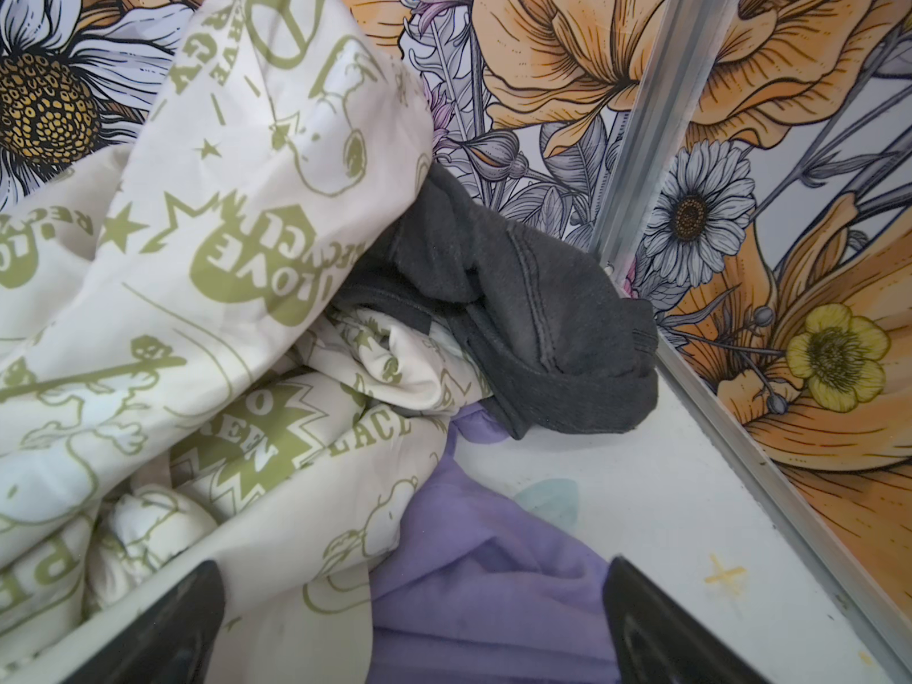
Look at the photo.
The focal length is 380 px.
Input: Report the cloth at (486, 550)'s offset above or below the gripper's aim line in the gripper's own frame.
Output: 5.6 centimeters down
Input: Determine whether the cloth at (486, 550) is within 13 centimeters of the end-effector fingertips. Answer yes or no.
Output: Yes
